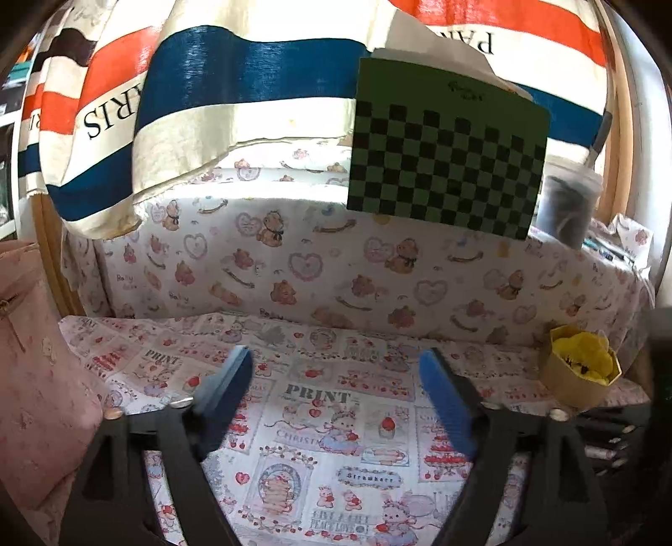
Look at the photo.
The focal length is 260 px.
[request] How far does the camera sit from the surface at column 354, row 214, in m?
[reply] around 0.230 m
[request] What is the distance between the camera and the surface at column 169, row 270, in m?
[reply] around 0.283 m
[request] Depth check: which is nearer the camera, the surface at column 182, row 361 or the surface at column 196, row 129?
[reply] the surface at column 196, row 129
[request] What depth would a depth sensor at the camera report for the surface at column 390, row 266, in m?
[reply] around 0.248 m
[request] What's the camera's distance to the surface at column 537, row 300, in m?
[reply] around 0.239 m
